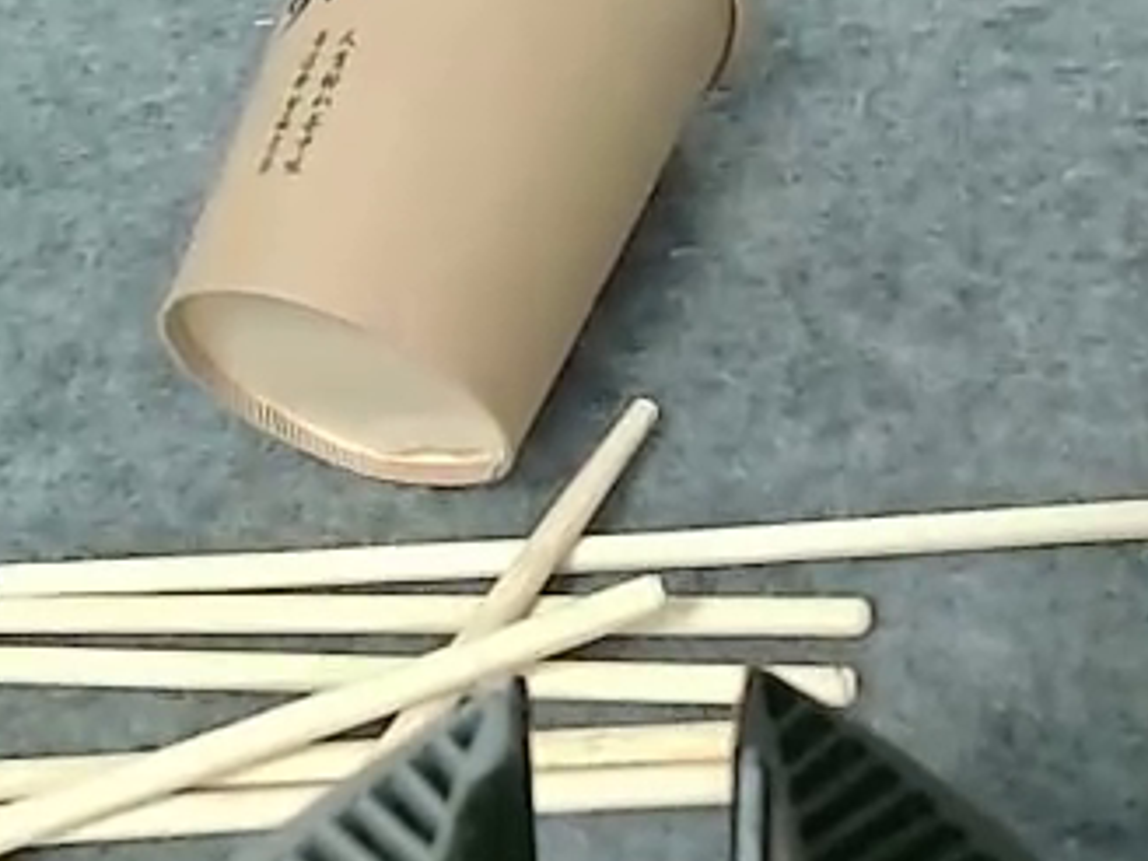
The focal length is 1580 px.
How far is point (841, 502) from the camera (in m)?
0.23
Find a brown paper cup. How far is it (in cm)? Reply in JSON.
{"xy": [512, 12], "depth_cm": 20.9}
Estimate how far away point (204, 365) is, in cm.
22.5
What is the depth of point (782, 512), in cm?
22.6
